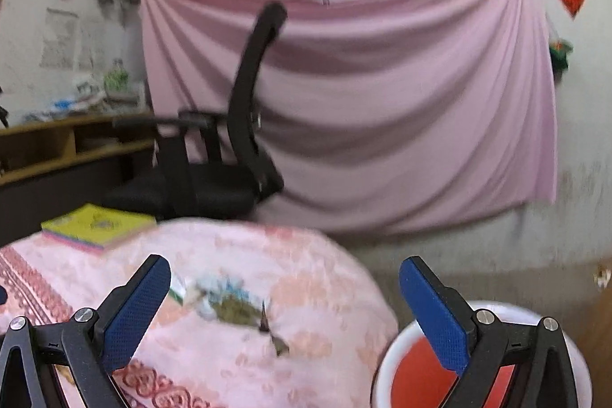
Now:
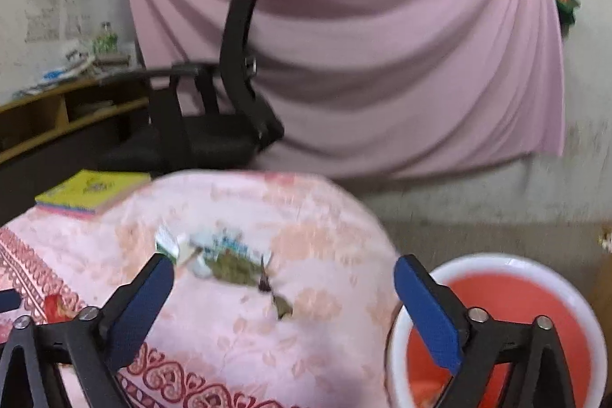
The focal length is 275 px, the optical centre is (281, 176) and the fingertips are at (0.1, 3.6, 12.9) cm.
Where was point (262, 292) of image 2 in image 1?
[262, 332]
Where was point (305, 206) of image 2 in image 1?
[302, 259]
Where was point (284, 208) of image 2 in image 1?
[283, 260]
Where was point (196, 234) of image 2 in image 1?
[202, 279]
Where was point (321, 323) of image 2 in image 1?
[314, 360]
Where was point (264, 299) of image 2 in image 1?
[263, 339]
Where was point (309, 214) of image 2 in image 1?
[305, 266]
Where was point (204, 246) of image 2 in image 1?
[209, 290]
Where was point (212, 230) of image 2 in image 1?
[216, 276]
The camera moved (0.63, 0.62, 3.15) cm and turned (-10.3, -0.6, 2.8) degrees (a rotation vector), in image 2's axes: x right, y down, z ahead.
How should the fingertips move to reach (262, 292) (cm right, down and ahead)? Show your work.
Same point in image 1: (262, 332)
Lens distortion: too large to triangulate
Estimated depth ≈ 20.4 cm
Right of the camera ≈ -1.4 cm
Down from the camera ≈ 9.1 cm
Offset = (right, down, depth) − fingertips = (-1.4, 9.1, 20.4) − (0.1, 3.6, 12.9) = (-1.5, 5.5, 7.5) cm
Is that point where the fingertips would close? no
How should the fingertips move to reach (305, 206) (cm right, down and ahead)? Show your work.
Same point in image 1: (302, 259)
Lens distortion: small
Without the rotation = (302, 259) rotated by (10.3, 0.6, -2.8) degrees = (307, 206)
Disparity in x = 307 − 305 = 2 px, too small to triangulate
Estimated depth ≈ 30.9 cm
Right of the camera = (x − centre x) × depth / focal length = (305 − 281) × 30.9 / 275 = 2.7 cm
Down from the camera = (y − centre y) × depth / focal length = (206 − 176) × 30.9 / 275 = 3.4 cm
Offset = (right, down, depth) − fingertips = (2.7, 3.4, 30.9) − (0.1, 3.6, 12.9) = (2.6, -0.2, 18.0) cm
Is that point where the fingertips would close? no
